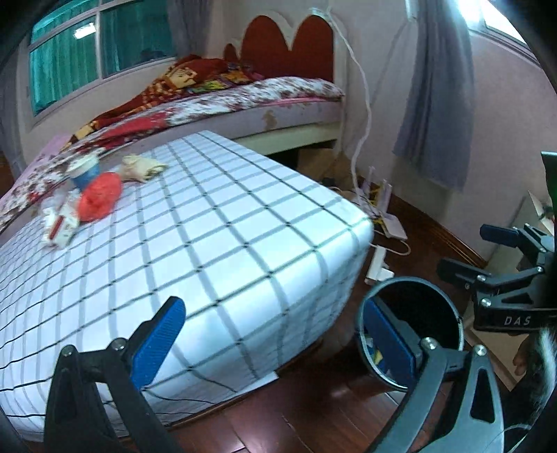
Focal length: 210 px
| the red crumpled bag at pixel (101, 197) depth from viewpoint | 24cm. |
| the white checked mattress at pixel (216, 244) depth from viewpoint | 19cm. |
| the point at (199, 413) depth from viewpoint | 32cm. |
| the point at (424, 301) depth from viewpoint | 37cm. |
